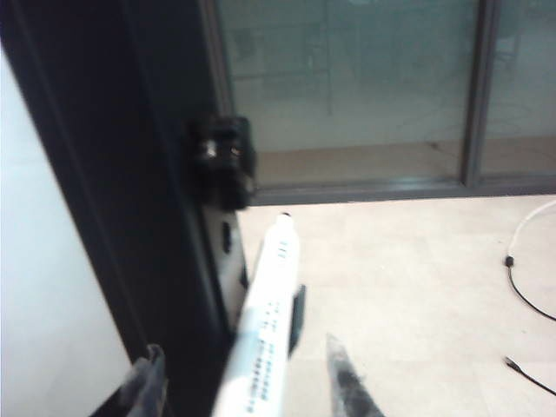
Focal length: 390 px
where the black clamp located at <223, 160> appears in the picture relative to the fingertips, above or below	above
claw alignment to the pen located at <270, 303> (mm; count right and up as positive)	(5, 1)
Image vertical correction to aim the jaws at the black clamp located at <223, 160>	up
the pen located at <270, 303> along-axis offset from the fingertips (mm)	18
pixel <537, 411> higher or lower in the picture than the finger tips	lower
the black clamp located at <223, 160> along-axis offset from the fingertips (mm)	12
